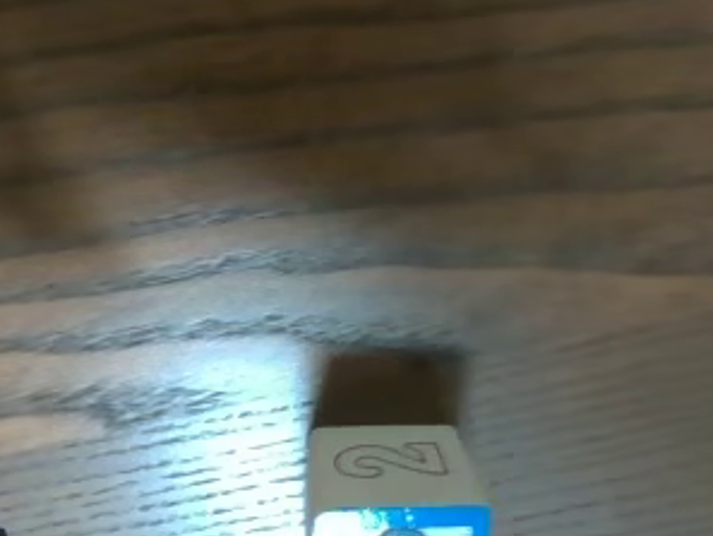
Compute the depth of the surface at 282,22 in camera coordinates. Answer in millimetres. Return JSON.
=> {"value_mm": 135}
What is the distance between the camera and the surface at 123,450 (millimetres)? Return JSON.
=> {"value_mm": 152}
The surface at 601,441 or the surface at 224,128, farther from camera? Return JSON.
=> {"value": "surface at 601,441"}
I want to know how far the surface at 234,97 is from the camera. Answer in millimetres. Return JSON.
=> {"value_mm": 138}
